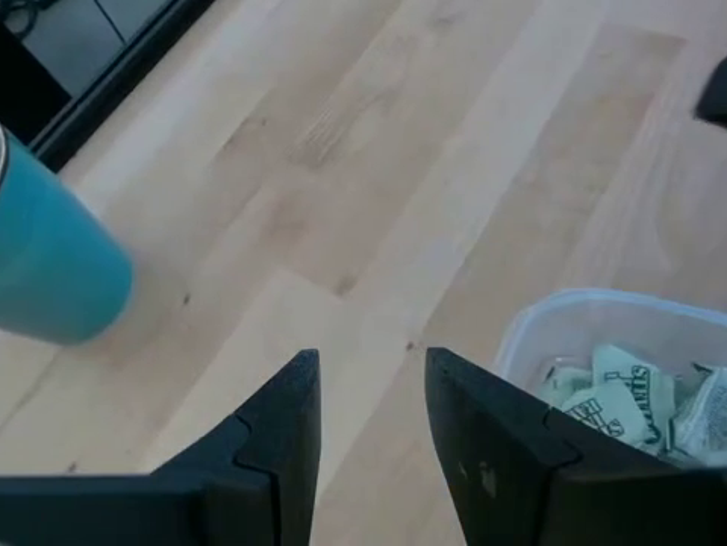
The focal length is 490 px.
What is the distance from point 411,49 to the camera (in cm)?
36.1

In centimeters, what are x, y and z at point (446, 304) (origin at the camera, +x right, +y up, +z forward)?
(4.4, -1.7, 27.2)

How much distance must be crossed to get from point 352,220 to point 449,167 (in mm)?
69

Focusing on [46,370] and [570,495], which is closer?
[570,495]

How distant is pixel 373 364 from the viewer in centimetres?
26.3

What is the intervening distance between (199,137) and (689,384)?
33.1cm

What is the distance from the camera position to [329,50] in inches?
14.70

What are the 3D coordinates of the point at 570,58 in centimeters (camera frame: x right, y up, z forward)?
(13.6, 14.2, 33.6)

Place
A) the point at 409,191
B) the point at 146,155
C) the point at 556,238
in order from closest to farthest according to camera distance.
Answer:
the point at 556,238 < the point at 409,191 < the point at 146,155

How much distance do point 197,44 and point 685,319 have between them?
39.5 cm

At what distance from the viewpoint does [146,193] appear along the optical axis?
0.339 metres

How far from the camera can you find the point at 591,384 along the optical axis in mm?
241

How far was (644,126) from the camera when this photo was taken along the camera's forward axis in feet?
0.999

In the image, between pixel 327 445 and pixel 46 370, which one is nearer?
pixel 327 445

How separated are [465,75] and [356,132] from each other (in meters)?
0.085

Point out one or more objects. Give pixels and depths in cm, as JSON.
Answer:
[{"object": "bin", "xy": [636, 378], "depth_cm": 23.3}]

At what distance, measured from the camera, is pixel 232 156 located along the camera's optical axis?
34.2 cm

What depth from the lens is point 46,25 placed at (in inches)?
80.39
